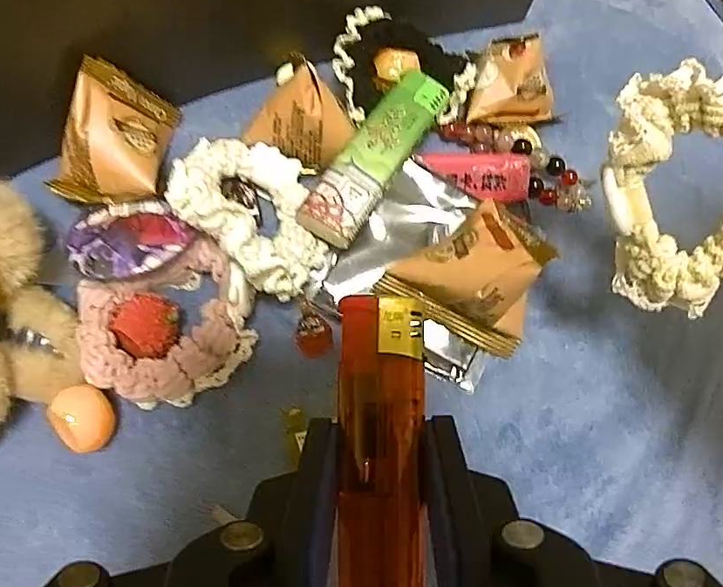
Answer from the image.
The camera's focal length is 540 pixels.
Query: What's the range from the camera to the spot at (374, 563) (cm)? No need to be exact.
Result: Close to 11 cm.
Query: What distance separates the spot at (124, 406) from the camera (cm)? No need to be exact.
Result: Estimated at 18 cm.
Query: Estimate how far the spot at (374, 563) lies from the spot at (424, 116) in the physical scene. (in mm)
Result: It comes to 160 mm.
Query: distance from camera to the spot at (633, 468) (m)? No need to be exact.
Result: The depth is 0.19 m.
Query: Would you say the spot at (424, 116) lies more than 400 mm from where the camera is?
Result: nope
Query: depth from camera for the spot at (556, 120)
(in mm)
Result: 249 mm.
